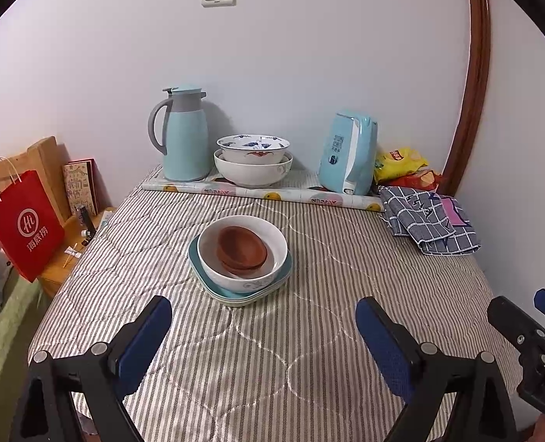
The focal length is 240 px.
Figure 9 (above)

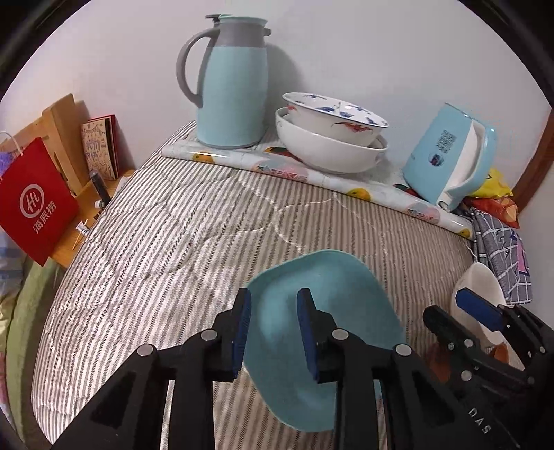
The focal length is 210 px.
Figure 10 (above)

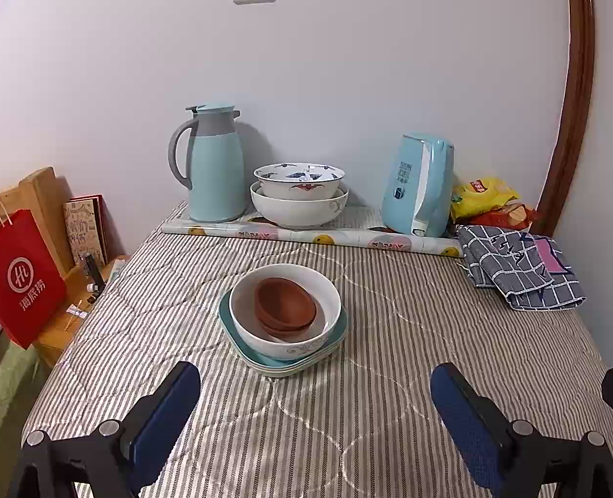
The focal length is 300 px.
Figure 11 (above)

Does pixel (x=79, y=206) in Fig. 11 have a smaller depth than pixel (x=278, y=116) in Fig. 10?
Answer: no
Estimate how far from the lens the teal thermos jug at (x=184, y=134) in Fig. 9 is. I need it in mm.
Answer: about 524mm
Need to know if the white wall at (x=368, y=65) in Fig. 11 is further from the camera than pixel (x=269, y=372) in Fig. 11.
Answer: yes
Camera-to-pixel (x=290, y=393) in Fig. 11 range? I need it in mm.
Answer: about 302mm
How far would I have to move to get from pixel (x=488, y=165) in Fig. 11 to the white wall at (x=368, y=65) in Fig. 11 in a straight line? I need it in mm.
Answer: about 380mm
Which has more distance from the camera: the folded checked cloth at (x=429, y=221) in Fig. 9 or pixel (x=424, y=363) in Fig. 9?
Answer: the folded checked cloth at (x=429, y=221) in Fig. 9
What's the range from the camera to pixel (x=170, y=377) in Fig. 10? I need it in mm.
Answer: about 65mm
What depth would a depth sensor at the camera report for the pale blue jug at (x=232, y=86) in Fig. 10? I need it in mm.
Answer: about 259mm
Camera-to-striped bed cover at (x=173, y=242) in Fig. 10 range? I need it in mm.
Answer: about 231mm
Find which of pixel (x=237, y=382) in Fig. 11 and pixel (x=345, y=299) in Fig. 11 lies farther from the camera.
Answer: pixel (x=345, y=299) in Fig. 11
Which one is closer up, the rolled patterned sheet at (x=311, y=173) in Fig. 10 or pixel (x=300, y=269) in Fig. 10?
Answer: pixel (x=300, y=269) in Fig. 10
